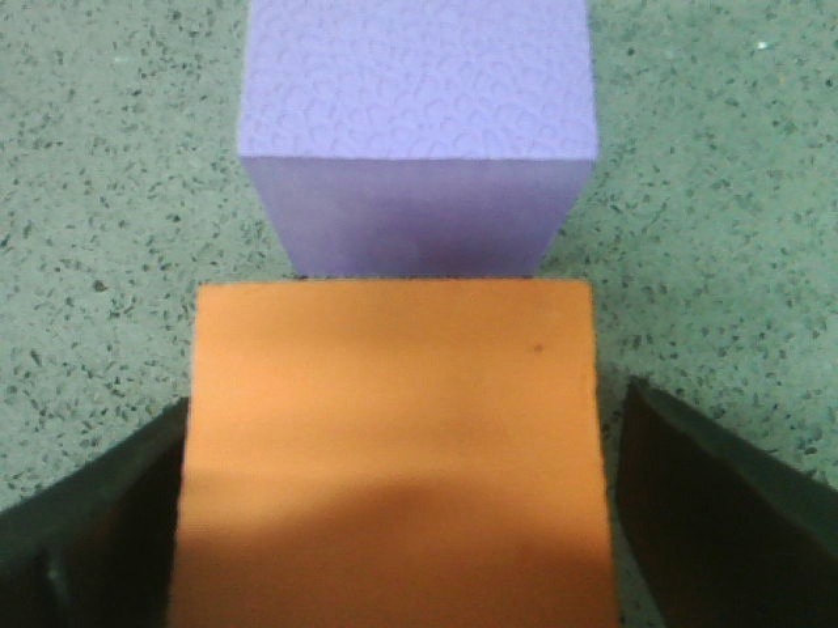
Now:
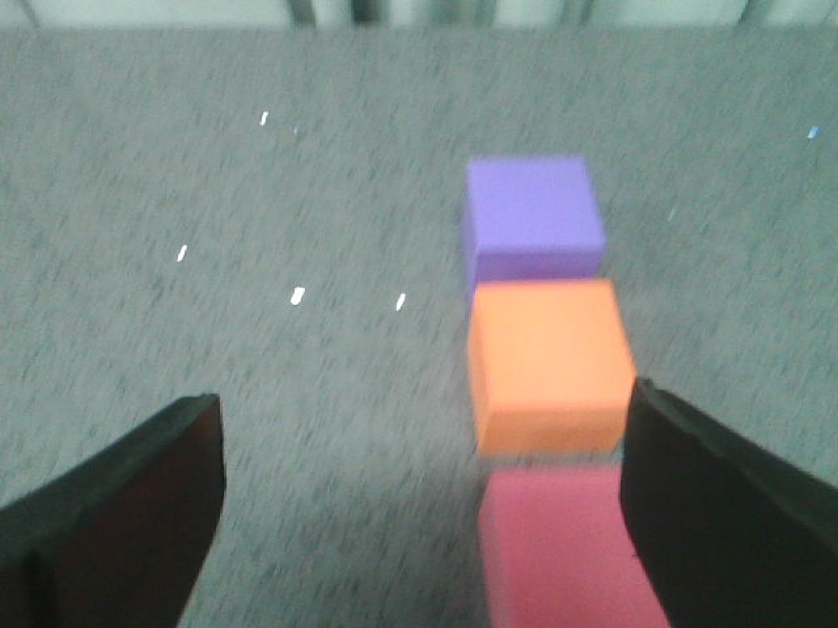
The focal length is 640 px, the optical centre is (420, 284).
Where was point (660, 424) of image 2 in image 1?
on the gripper
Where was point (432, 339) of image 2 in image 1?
hidden
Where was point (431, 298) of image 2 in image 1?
[219, 236]
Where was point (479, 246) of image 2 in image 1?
[240, 153]
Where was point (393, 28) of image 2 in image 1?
out of view
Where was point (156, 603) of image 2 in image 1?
on the gripper
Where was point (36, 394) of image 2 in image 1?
out of view
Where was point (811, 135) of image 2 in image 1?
out of view
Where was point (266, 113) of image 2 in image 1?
out of view
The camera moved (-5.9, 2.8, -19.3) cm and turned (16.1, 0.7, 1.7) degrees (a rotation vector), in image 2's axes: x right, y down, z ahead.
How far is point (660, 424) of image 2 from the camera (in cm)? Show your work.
In image 1: it moves with the camera, so can't triangulate
Depth by eye ≈ 9.8 cm
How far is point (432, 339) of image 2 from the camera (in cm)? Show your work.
In image 1: hidden, so can't triangulate
Depth by eye ≈ 34.0 cm
